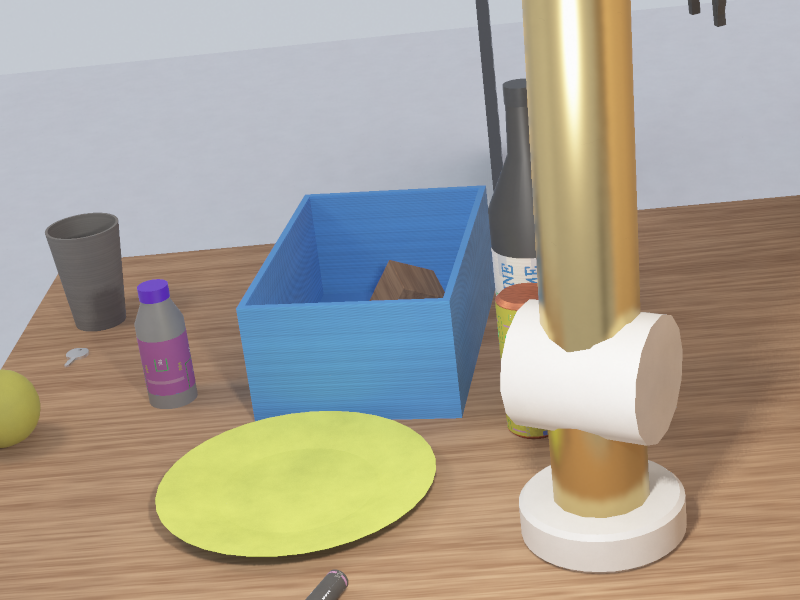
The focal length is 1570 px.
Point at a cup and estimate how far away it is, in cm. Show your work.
Location: (90, 268)
Endpoints: (77, 215), (114, 326)
Apparent span = sqrt((114 - 77)^2 + (326 - 215)^2) = 117 px
Actual span: about 13.2 cm
Distance = focal length * actual span / apparent span = 1570 * 13.2 / 117 = 177.1 cm
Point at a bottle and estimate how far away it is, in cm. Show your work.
Location: (164, 347)
Endpoints: (151, 280), (175, 407)
Apparent span = sqrt((175 - 151)^2 + (407 - 280)^2) = 129 px
Actual span: about 12.8 cm
Distance = focal length * actual span / apparent span = 1570 * 12.8 / 129 = 155.8 cm
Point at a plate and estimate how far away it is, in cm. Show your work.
Location: (295, 483)
Endpoints: (156, 511), (434, 456)
Apparent span = sqrt((434 - 156)^2 + (511 - 456)^2) = 283 px
Actual span: about 24.4 cm
Distance = focal length * actual span / apparent span = 1570 * 24.4 / 283 = 135.4 cm
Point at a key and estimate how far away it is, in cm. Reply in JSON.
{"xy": [76, 355], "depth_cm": 168.7}
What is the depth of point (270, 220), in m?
4.257
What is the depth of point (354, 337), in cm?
144.9
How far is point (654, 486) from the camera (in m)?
1.251
